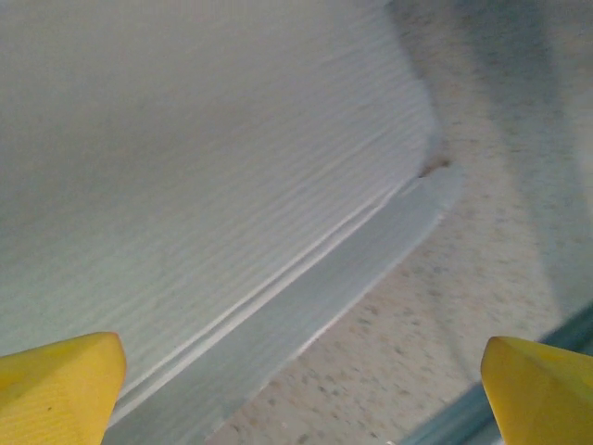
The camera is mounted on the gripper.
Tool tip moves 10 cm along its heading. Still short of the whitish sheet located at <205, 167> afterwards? nope
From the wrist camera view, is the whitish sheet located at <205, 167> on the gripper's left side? yep
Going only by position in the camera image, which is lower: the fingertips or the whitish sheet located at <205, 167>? the fingertips
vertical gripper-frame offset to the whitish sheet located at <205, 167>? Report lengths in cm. up 2.9
